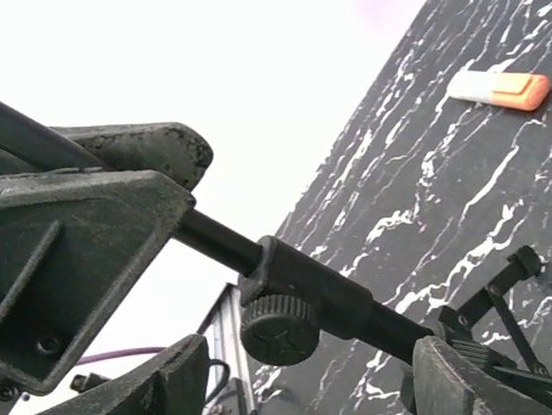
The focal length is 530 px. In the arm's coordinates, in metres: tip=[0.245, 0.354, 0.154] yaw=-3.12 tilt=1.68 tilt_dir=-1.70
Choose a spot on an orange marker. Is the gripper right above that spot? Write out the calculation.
Orange marker: at (516, 90)
Where the gripper would land: (308, 346)
Offset right in the picture ≈ 0.067 m
Offset up in the picture ≈ 0.245 m
Picture right, in the arm's axes = (cos(yaw), sin(yaw)) = (cos(-3.12), sin(-3.12)) = (-1.000, -0.022)
Picture up, in the arm's axes = (-sin(yaw), cos(yaw)) = (0.022, -1.000)
Move = offset right * picture right + offset up * picture up = 0.067 * (-1.000, -0.022) + 0.245 * (0.022, -1.000) = (-0.062, -0.246) m
New position = tip + move = (0.245, 0.354) + (-0.062, -0.246) = (0.183, 0.108) m
Length of the move = sqrt((-0.062)^2 + (-0.246)^2) = 0.254 m
Lined up (within 0.02 m)? 0.254 >= 0.02, so no
